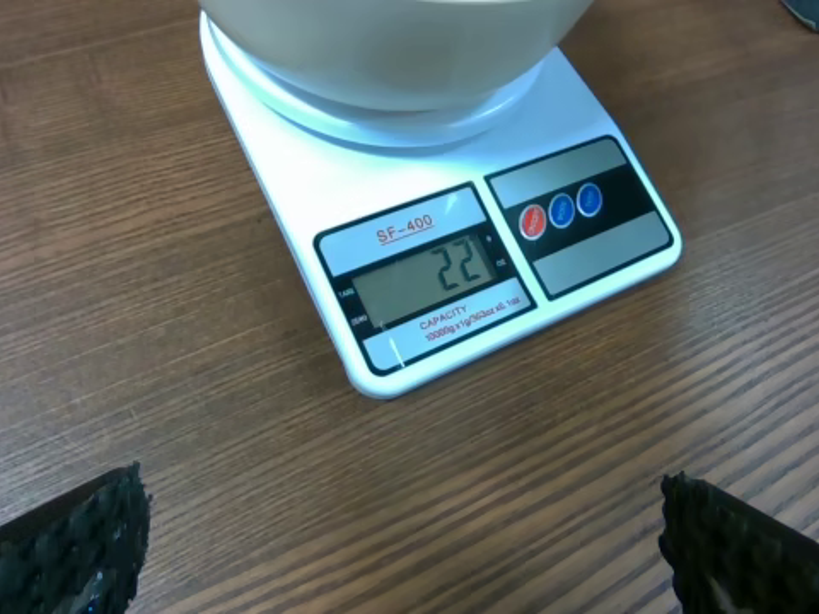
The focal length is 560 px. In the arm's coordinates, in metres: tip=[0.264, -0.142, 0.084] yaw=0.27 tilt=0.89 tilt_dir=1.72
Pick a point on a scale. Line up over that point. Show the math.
Scale: pixel (471, 219)
Going straight down, the gripper lands at: (369, 529)
Gap right in the image ≈ 0.033 m
Gap up in the image ≈ 0.110 m
Image right, in the arm's axes = (cos(yaw), sin(yaw)) = (cos(0.27), sin(0.27)) = (0.964, 0.267)
Image up, in the arm's axes = (-sin(yaw), cos(yaw)) = (-0.267, 0.964)
Move = gap right · image right + gap up · image up = 0.033 · (0.964, 0.267) + 0.110 · (-0.267, 0.964) = (0.002, 0.115) m
Target = tip + move = (0.264, -0.142) + (0.002, 0.115) = (0.266, -0.027) m
Distance to move = √(0.002² + 0.115²) = 0.115 m
Lined up before moving (within 0.02 m)? 0.115 ≥ 0.02, so no
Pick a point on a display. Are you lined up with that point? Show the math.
Display: pixel (437, 273)
Going straight down, the gripper lands at: (369, 529)
Gap right in the image ≈ 0.020 m
Gap up in the image ≈ 0.087 m
Image right, in the arm's axes = (cos(yaw), sin(yaw)) = (cos(0.27), sin(0.27)) = (0.964, 0.267)
Image up, in the arm's axes = (-sin(yaw), cos(yaw)) = (-0.267, 0.964)
Move = gap right · image right + gap up · image up = 0.020 · (0.964, 0.267) + 0.087 · (-0.267, 0.964) = (-0.004, 0.089) m
Target = tip + move = (0.264, -0.142) + (-0.004, 0.089) = (0.260, -0.053) m
Distance to move = √((-0.004)² + 0.089²) = 0.089 m
Lined up (within 0.02 m)? 0.089 ≥ 0.02, so no
